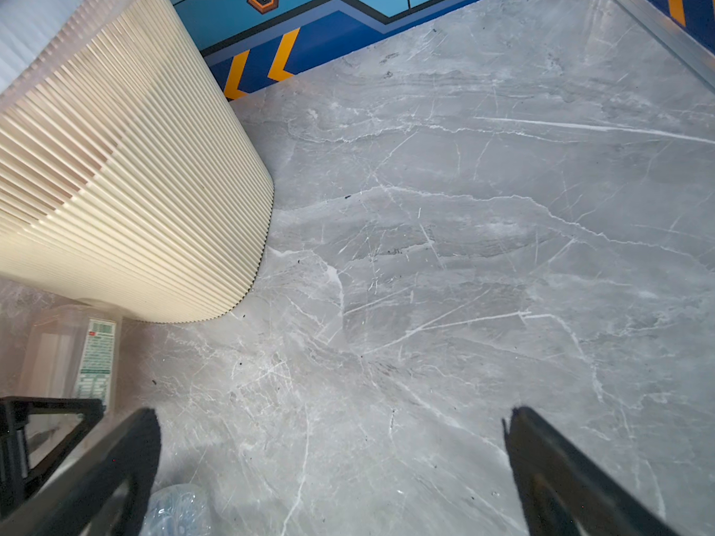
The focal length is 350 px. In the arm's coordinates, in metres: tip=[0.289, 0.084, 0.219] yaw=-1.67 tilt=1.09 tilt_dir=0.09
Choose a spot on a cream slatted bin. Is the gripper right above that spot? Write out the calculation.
Cream slatted bin: pixel (103, 194)
Where the gripper would land: (426, 455)
Offset right in the image ≈ -0.158 m
Offset up in the image ≈ 0.129 m
Image right, in the arm's axes = (cos(yaw), sin(yaw)) = (cos(-1.67), sin(-1.67)) = (-0.099, -0.995)
Image up, in the arm's axes = (-sin(yaw), cos(yaw)) = (0.995, -0.099)
Move = offset right × image right + offset up × image up = -0.158 × (-0.099, -0.995) + 0.129 × (0.995, -0.099) = (0.144, 0.144) m
New position = tip + move = (0.289, 0.084) + (0.144, 0.144) = (0.433, 0.228) m
Distance to move = √(0.144² + 0.144²) = 0.204 m
Lined up (within 0.02 m)? 0.204 ≥ 0.02, so no
